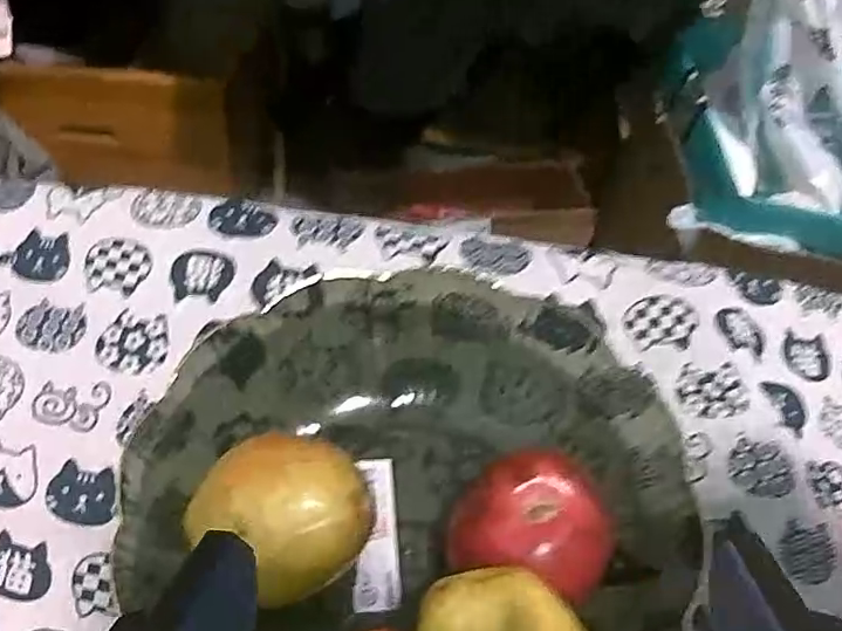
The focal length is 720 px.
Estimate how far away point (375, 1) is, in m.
0.498
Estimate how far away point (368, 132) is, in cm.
80.0
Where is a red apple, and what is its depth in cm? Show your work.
Location: (532, 512)
Edges: (459, 498), (615, 541)
Size in pixels = √((615 − 459)² + (541 − 498)²) = 162 px
Actual size ≈ 6.6 cm
Distance from the camera = focal length × actual size / size in pixels = 720 × 6.6 / 162 = 29.3 cm
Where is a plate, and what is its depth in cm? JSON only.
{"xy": [435, 375], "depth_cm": 37.1}
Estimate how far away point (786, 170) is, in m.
0.597
